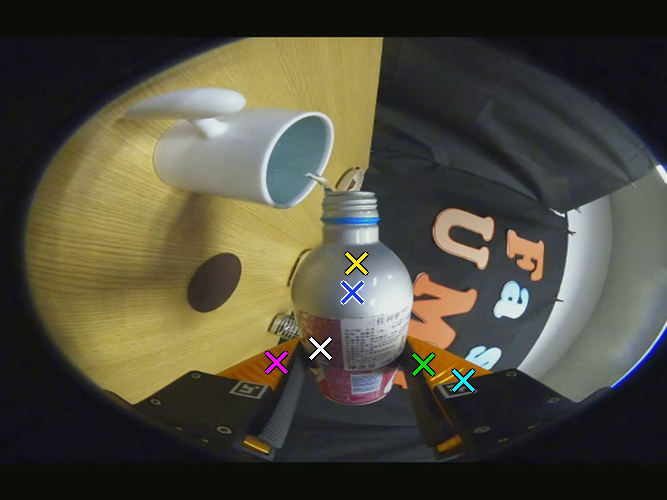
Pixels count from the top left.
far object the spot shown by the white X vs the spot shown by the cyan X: The spot shown by the white X.
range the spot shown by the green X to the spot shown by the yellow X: 7 cm.
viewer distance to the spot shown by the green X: 9 cm.
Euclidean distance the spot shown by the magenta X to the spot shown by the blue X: 6 cm.
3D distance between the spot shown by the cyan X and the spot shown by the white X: 7 cm.
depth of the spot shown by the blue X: 9 cm.
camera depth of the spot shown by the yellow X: 10 cm.
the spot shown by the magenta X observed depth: 10 cm.
